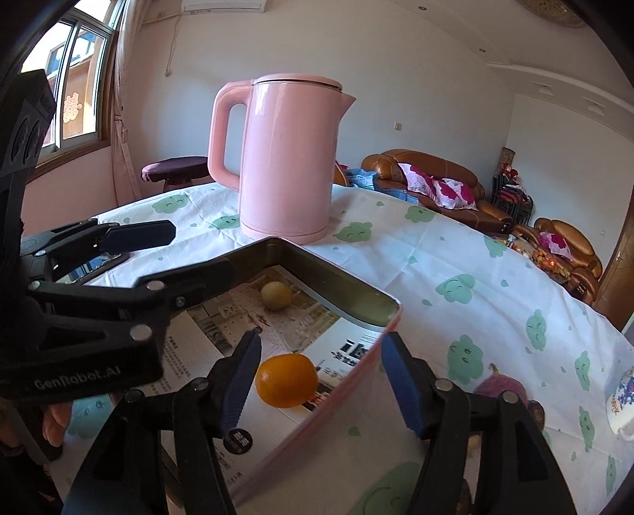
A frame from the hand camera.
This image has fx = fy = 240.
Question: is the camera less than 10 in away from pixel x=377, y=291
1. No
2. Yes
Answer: 2

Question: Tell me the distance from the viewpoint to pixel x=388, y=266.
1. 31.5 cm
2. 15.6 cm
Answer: 1

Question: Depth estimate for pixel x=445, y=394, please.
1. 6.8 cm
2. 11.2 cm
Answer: 1

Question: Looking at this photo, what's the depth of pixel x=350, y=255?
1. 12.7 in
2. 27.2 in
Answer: 1

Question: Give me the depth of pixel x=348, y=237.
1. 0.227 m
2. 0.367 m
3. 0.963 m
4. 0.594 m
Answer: 2

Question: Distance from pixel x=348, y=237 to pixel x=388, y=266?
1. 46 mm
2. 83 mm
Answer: 2

